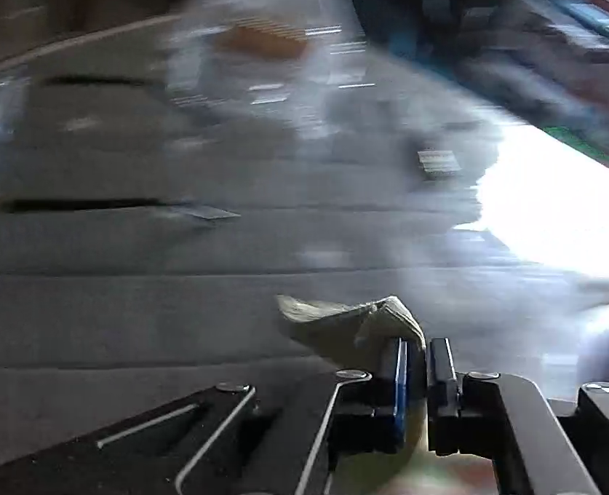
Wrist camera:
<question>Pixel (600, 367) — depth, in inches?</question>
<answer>11.8 in</answer>
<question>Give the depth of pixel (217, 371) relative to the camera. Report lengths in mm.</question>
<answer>235 mm</answer>
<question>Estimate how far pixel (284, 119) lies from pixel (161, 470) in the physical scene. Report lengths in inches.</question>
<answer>14.8 in</answer>
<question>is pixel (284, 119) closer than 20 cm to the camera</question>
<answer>No</answer>
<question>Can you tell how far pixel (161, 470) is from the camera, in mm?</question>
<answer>70 mm</answer>
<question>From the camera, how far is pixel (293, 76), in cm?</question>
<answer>40.0 cm</answer>
